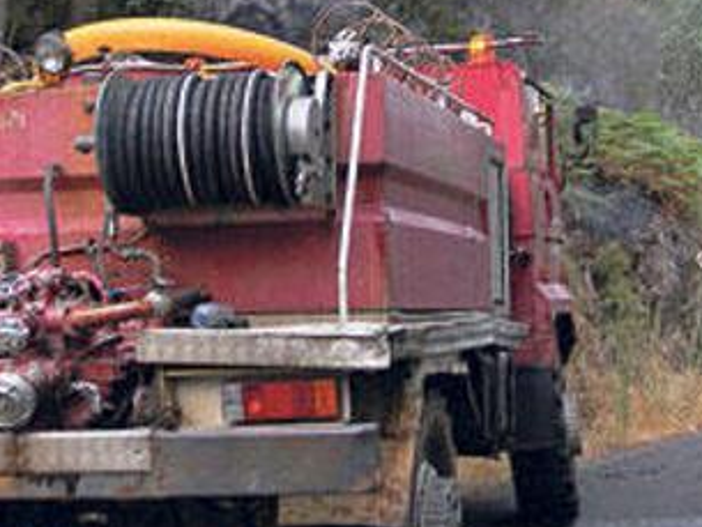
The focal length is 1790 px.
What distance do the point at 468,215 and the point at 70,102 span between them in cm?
216

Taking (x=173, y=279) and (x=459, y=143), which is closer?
(x=173, y=279)

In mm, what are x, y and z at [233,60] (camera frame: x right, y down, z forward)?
(-542, -941, 8343)

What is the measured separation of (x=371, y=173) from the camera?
6571 millimetres

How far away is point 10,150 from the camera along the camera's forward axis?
6.92 meters

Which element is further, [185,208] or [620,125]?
[620,125]

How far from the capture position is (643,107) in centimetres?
2578

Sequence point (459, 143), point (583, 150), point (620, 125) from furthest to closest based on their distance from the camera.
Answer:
1. point (620, 125)
2. point (583, 150)
3. point (459, 143)

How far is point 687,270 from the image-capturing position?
2328cm

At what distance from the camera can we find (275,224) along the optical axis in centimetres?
663

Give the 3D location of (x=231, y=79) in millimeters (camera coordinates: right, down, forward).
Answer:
(-415, -642, 6264)

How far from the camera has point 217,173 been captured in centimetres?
627

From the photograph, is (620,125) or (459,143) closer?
(459,143)

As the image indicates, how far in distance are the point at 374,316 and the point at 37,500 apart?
136cm

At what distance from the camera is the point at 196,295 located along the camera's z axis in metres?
6.61

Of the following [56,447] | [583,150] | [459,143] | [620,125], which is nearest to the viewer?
[56,447]

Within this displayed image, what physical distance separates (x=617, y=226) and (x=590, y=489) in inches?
381

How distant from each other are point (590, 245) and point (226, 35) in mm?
12940

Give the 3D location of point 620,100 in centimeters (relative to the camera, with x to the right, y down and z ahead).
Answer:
(380, -230, 2501)

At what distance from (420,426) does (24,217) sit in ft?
5.63

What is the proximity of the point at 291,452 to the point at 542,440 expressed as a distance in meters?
4.29

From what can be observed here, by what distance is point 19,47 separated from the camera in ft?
48.2

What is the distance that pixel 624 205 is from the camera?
2242 cm
